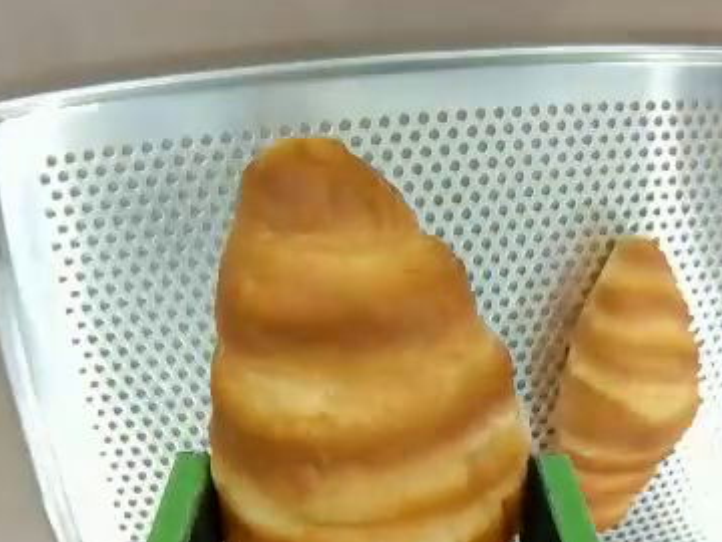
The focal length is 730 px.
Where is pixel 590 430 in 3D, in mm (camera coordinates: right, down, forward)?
(101, 70, 305)

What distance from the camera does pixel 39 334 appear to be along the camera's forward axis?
0.296 m

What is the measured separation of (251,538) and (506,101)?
0.741 feet

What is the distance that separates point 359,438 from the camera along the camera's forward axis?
0.111 m

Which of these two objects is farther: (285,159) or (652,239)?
(652,239)

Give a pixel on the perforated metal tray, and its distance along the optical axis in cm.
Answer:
(93, 247), 29.0 cm

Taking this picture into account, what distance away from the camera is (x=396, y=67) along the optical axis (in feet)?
0.931

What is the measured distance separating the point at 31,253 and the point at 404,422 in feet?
0.753

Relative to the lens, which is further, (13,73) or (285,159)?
(13,73)

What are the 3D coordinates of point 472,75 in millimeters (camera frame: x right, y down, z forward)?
(46, -81, 290)

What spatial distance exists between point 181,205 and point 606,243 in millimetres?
189

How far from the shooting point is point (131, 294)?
0.975ft

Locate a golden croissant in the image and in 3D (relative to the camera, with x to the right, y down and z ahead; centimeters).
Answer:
(362,410), at (0.0, 2.2, 11.1)

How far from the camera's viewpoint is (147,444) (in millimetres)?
317

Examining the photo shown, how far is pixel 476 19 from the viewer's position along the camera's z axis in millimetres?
286

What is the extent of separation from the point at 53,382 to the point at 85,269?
56mm

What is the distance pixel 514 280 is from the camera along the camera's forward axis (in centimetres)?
31.9

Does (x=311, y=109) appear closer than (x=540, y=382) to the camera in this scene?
Yes

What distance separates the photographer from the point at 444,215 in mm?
307
